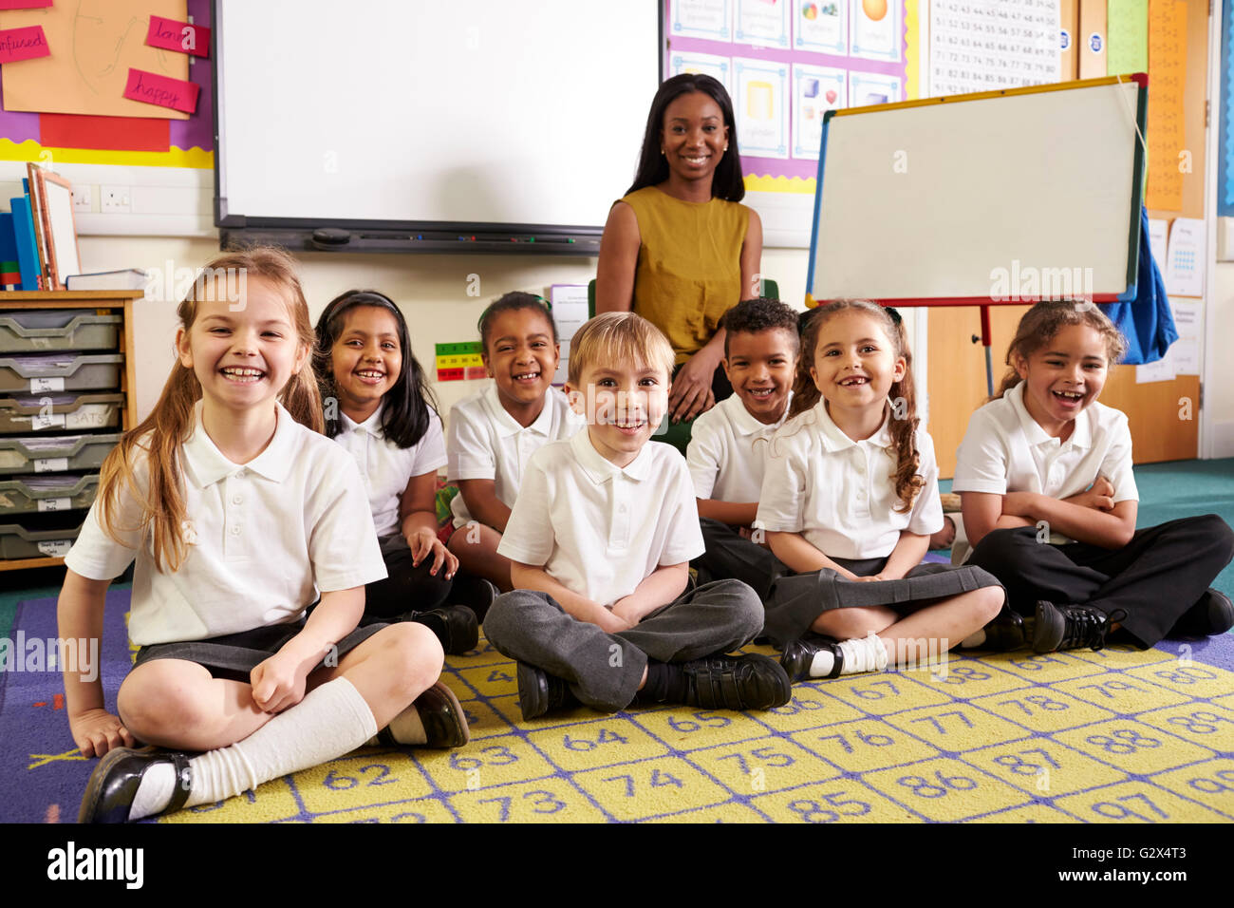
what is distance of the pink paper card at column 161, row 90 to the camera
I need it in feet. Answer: 10.2
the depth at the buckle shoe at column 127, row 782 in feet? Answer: 5.4
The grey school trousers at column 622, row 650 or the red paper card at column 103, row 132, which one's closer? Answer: grey school trousers
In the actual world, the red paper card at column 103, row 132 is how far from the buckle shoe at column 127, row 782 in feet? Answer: 6.0
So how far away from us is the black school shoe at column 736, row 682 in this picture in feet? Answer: 6.6
